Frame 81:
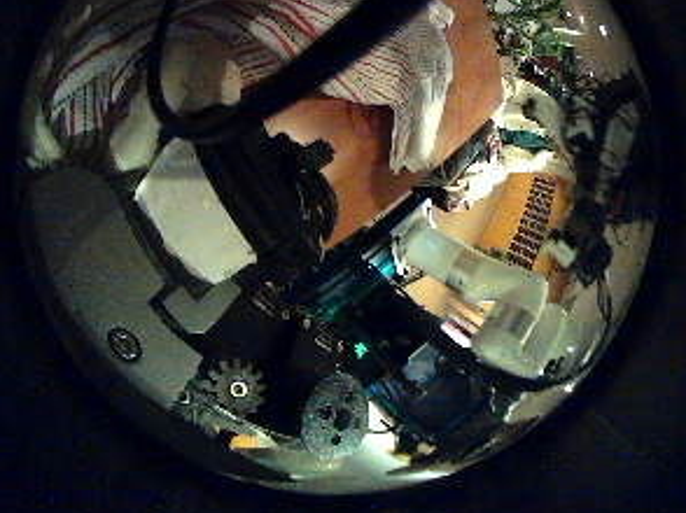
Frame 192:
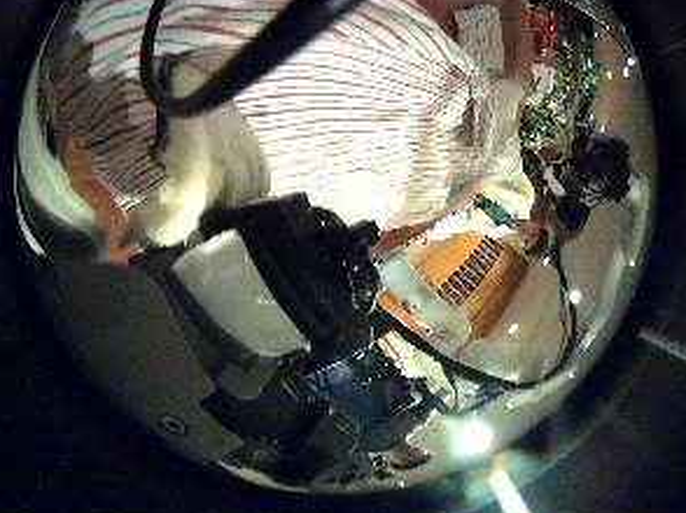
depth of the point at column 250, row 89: 4.7 centimetres.
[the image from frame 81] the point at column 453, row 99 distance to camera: 17.5 centimetres.
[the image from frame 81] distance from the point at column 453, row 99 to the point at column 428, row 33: 12.1 centimetres.
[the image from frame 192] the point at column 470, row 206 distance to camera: 97.7 centimetres.
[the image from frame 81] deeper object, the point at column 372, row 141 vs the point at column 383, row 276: The point at column 383, row 276.
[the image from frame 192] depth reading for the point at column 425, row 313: 45.0 centimetres.
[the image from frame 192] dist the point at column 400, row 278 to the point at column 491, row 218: 94.9 centimetres.
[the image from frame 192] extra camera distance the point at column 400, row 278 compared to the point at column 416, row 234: 14.9 centimetres.
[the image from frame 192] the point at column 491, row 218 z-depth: 94.7 centimetres.
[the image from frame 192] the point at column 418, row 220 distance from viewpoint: 20.7 centimetres.
